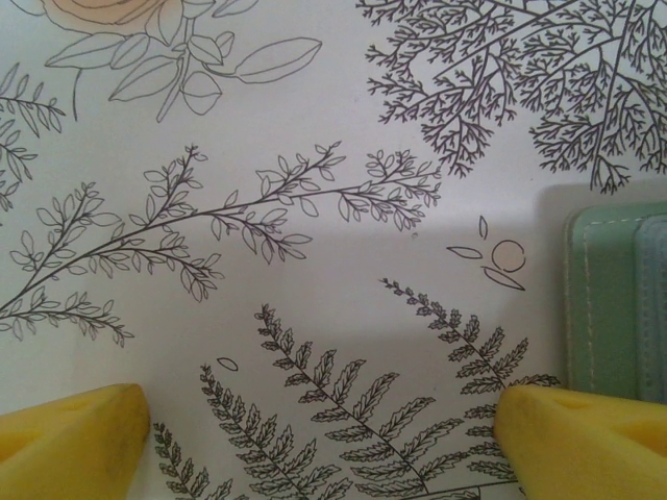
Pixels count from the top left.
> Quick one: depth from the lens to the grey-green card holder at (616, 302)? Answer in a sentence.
The range from the camera to the grey-green card holder at (616, 302) is 81 millimetres.
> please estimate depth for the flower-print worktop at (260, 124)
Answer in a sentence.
Looking through the camera, the flower-print worktop at (260, 124) is about 92 millimetres away.
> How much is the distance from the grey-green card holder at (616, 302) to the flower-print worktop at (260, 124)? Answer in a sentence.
A string stretched from the grey-green card holder at (616, 302) to the flower-print worktop at (260, 124) would measure 84 millimetres.
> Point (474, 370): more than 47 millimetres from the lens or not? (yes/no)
yes
